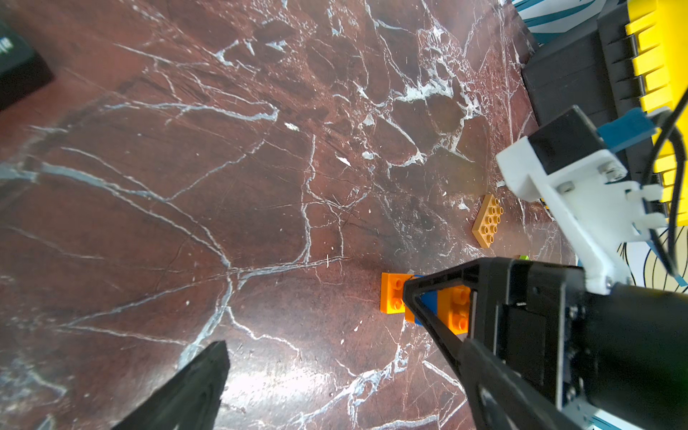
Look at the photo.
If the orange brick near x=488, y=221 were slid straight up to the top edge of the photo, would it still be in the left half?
No
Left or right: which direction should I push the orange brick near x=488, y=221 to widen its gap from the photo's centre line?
Right
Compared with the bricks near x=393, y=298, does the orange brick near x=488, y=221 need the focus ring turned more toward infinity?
Yes
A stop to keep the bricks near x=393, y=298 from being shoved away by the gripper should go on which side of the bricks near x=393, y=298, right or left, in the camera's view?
Right
